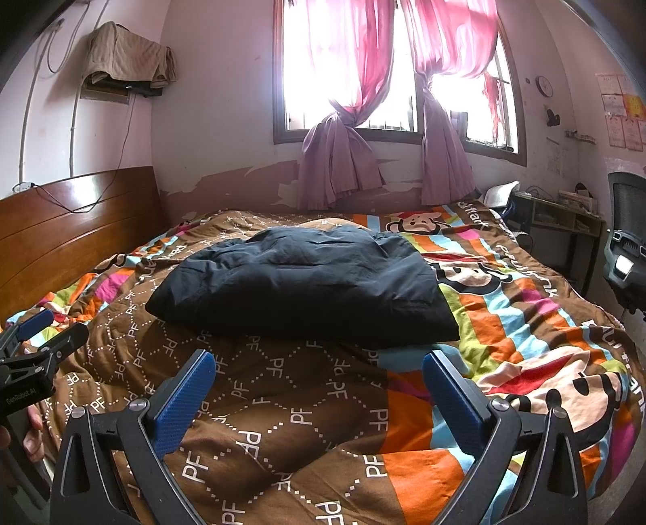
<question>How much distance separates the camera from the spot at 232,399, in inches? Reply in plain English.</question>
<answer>The spot at 232,399 appears at a camera distance of 12.3 in.</answer>
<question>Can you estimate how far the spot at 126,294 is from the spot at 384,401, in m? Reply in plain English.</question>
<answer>The straight-line distance between the spot at 384,401 and the spot at 126,294 is 0.610 m.</answer>
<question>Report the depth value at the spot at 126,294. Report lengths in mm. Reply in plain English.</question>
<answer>The camera sees the spot at 126,294 at a depth of 485 mm.</answer>
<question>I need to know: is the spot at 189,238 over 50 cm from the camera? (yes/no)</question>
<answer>Yes.</answer>
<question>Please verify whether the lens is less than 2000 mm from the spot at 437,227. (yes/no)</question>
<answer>Yes.</answer>
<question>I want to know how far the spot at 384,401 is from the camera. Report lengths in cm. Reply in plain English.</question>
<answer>The spot at 384,401 is at a depth of 28.4 cm.</answer>
